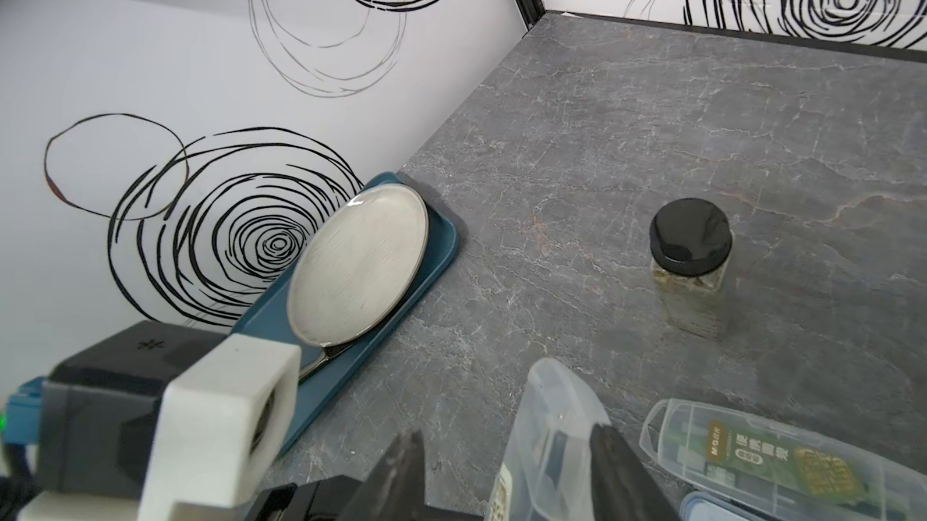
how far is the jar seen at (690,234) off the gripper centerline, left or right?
I'd say 10.1 cm right.
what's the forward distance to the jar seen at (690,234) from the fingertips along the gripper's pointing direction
13.0 cm along the approach axis.
